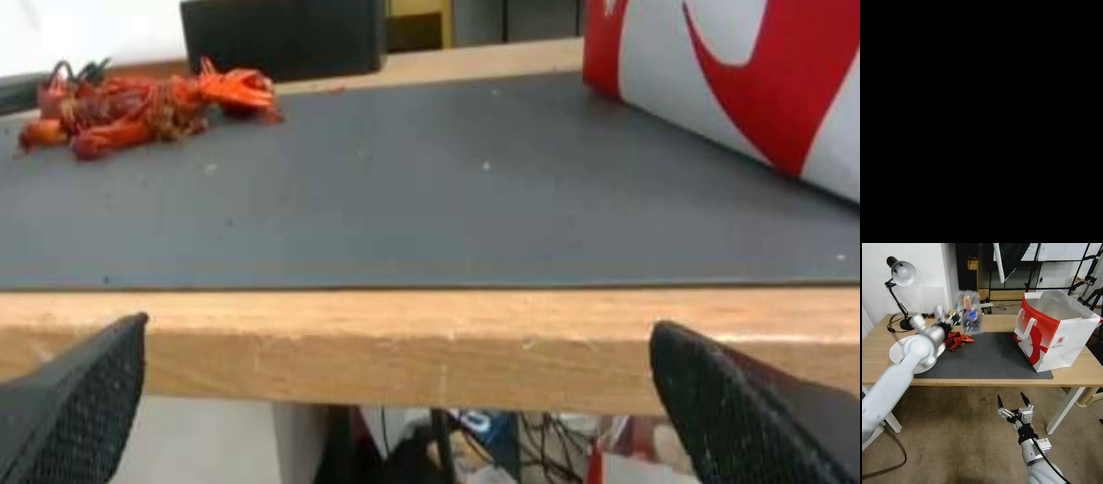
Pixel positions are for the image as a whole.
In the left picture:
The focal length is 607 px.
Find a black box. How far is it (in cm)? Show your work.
Pixel: (282, 26)
Edge pixels: (185, 46), (385, 23)
Size in pixels = sqrt((385 - 185)^2 + (46 - 23)^2) = 201 px
Real size: about 23.9 cm
Distance = focal length * real size / size in pixels = 607 * 23.9 / 201 = 72.2 cm
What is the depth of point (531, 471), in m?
1.371
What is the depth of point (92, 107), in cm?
52.1
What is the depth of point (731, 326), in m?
0.184
